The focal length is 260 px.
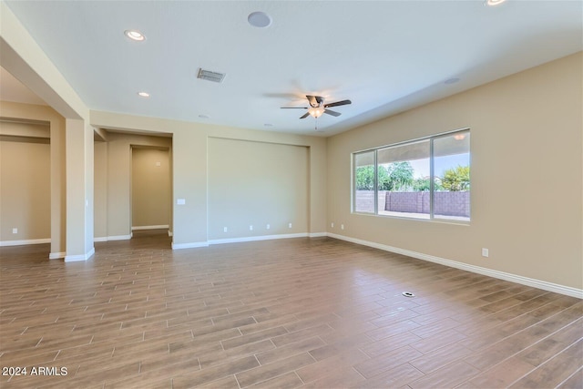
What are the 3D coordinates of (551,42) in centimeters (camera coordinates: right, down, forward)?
(297, -174, 293)

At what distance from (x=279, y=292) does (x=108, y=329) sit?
185 centimetres

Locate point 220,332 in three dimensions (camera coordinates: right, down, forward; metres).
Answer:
(-0.67, 1.31, 2.44)

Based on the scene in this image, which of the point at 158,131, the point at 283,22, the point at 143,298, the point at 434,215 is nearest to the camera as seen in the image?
the point at 283,22

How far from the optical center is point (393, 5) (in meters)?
2.31

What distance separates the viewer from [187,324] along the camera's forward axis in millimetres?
2568

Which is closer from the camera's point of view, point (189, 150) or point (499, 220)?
point (499, 220)

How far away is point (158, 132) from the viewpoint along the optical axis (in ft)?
19.5

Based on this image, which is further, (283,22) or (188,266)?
(188,266)

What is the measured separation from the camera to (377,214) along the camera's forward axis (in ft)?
20.7

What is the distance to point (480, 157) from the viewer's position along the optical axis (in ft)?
13.6

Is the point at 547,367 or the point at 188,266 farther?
the point at 188,266

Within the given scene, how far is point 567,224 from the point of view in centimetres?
325

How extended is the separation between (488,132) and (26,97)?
791cm

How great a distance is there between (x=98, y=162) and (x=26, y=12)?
17.5 feet

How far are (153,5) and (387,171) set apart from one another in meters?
5.39

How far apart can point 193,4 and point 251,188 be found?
5.14m

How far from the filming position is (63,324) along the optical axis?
2541 mm

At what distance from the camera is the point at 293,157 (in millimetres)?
7801

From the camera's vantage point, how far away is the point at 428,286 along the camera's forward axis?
11.8 feet

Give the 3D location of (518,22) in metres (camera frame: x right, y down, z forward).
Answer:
(2.29, -1.73, 2.58)

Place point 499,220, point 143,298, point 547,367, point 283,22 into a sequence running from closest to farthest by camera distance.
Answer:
point 547,367 → point 283,22 → point 143,298 → point 499,220

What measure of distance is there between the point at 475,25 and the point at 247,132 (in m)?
5.22
